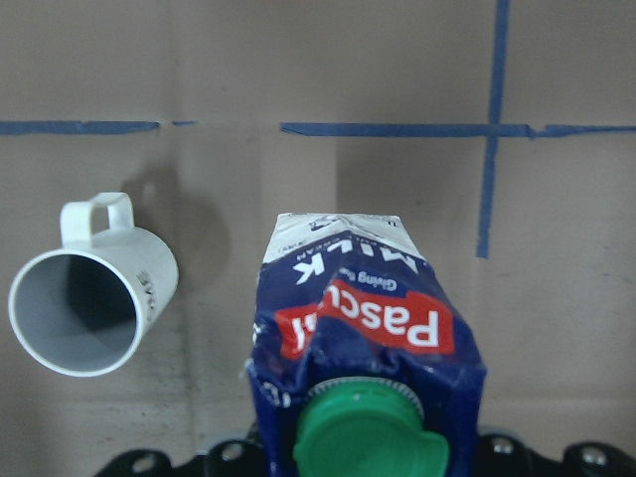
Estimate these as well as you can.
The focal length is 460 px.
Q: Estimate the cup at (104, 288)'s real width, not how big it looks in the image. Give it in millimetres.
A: 77 millimeters.
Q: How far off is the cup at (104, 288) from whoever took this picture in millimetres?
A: 334 millimeters.
